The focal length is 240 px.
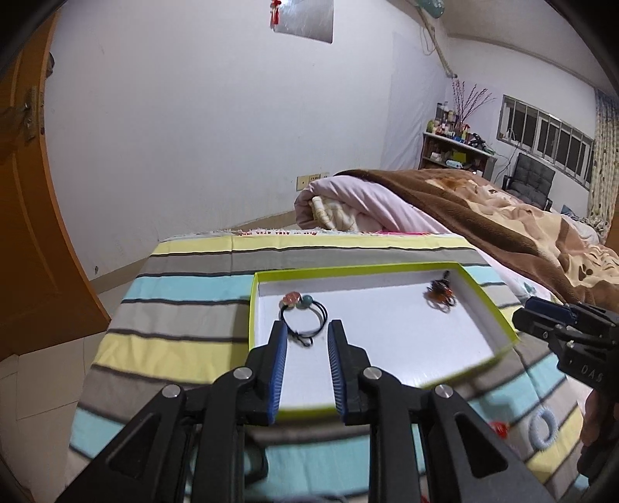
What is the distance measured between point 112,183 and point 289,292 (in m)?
1.038

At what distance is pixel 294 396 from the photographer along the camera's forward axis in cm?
17.4

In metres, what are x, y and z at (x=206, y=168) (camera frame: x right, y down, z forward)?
(-0.479, -0.466, 1.002)

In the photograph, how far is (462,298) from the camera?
27.7 cm

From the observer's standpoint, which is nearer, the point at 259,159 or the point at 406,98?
the point at 259,159

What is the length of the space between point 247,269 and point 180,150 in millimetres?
919

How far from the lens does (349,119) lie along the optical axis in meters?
1.325

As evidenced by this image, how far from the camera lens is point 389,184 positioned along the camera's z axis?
618 mm

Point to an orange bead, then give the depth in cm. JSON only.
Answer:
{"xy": [439, 296], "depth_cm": 27.1}

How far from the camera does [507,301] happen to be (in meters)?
0.267

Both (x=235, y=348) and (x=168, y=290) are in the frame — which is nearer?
(x=235, y=348)

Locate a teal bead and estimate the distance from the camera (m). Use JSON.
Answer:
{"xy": [307, 300], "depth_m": 0.252}

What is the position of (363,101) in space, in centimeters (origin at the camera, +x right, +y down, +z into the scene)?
(39.2, -111.6, 129.9)

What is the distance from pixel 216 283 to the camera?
0.927 ft

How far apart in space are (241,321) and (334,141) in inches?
55.99

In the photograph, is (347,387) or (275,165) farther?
(275,165)

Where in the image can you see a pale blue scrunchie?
(544, 428)

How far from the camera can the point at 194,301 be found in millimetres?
252

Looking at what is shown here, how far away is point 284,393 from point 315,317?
0.301 feet

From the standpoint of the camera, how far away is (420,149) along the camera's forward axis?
1.968m
